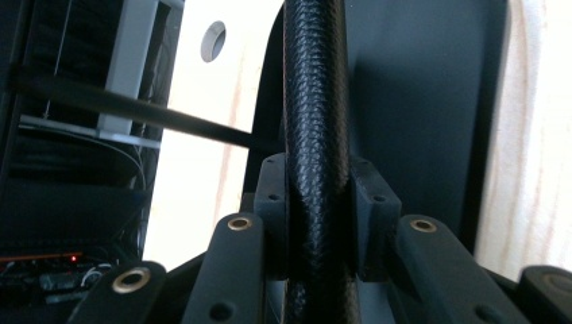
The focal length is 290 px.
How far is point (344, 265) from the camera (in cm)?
8.4
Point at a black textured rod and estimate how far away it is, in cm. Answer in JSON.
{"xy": [317, 135], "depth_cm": 9.0}
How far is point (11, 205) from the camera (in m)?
1.167
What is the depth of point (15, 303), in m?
1.309
